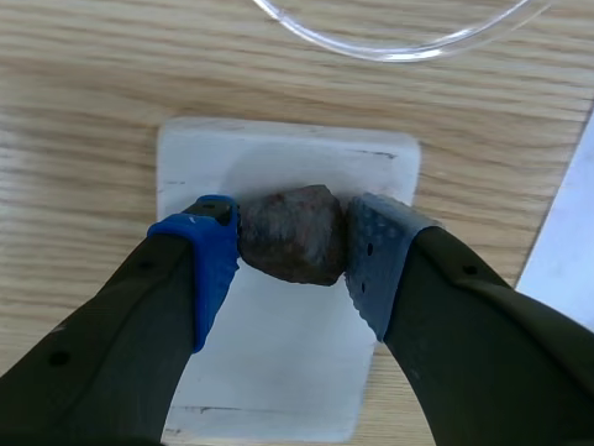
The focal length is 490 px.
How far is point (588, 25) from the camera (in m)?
0.106
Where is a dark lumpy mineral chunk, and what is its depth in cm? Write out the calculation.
Pixel: (292, 237)
Opposite edges: (240, 235), (346, 235)
Size in the image = 346 - 240 = 106 px
True size ≈ 2.8 cm
Depth = focal length × true size / size in the image = 490 × 2.8 / 106 = 12.9 cm
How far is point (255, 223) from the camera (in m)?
0.127
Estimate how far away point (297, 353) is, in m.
0.133
